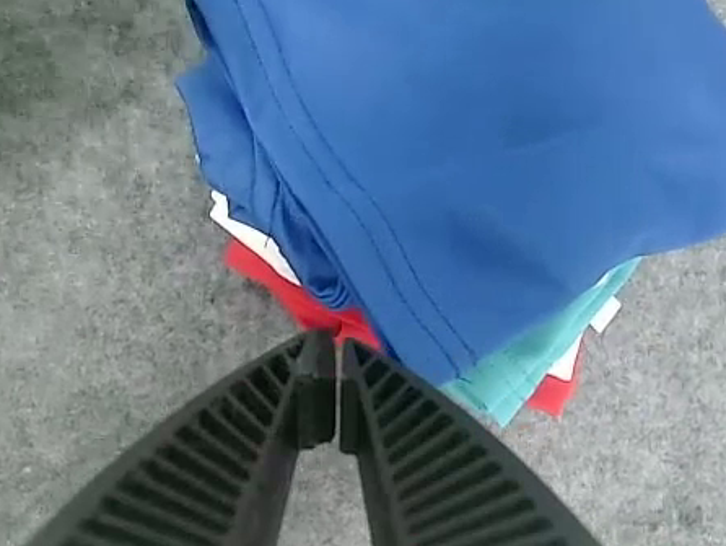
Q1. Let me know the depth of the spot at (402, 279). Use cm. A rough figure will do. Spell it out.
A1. Twenty-one centimetres

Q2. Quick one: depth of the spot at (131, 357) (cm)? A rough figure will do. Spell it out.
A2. Twenty-eight centimetres

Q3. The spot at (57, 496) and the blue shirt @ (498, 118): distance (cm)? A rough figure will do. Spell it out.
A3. Twenty centimetres

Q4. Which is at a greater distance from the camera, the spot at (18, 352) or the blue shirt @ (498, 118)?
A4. The spot at (18, 352)

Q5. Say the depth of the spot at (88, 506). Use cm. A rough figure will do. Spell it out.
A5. Nine centimetres

